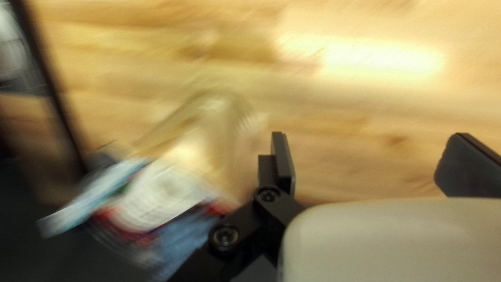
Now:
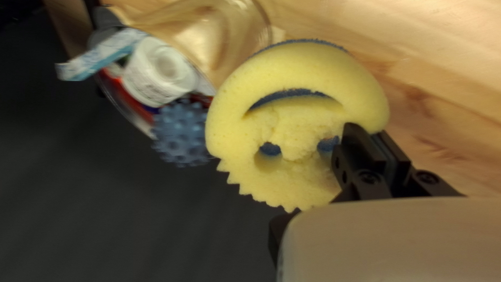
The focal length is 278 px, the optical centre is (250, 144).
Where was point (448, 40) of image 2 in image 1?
[398, 91]
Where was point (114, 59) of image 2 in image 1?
[107, 194]
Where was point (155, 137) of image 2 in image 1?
[162, 260]
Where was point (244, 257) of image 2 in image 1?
out of view
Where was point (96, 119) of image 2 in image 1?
[81, 255]
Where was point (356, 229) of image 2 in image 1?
on the gripper
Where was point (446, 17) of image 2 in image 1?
[389, 74]
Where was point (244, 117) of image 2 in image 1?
hidden
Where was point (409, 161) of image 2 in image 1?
on the gripper
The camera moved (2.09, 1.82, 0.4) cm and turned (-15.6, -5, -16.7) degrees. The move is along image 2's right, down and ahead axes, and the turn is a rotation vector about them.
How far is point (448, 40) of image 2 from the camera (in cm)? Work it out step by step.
Same point in image 1: (398, 91)
Lens distortion: small
With the camera's turn undone = (398, 91) rotated by (15.6, 5, 16.7) degrees = (465, 59)
Disparity in y = 59 - 40 = 19 px
Pixels from centre = 59 - 144 = -85 px
Depth = (focal length × move down - pixels from centre × move ahead) / disparity = (278 × 1.82 - (-85) × 0.4) / 19 = (505.96 - (-34)) / 19 = 539.96 / 19 = 28.4 cm
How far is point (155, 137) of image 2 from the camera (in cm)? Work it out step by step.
Same point in image 1: (162, 260)
Lens distortion: small
With the camera's turn undone = (162, 260) rotated by (15.6, 5, 16.7) degrees = (176, 154)
Disparity in x = 176 - 155 = 21 px
Pixels from centre = 176 - 250 = -74 px
Depth = (focal length × move right - pixels from centre × move ahead) / disparity = (278 × 2.09 - (-74) × 0.4) / 21 = (581.02 - (-29.6)) / 21 = 610.62 / 21 = 29.1 cm
